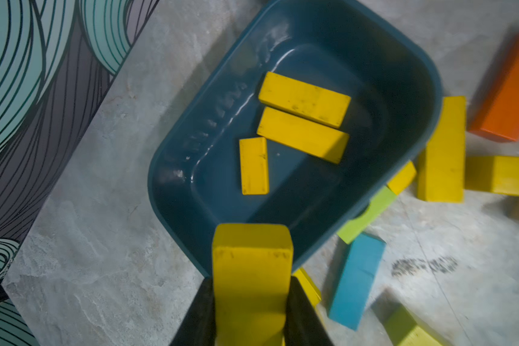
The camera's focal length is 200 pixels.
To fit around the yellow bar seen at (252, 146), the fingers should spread 0.03 m.
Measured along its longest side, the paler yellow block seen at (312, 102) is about 0.09 m.
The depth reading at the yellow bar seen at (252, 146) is 0.22 m.
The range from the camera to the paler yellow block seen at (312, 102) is 0.21 m.
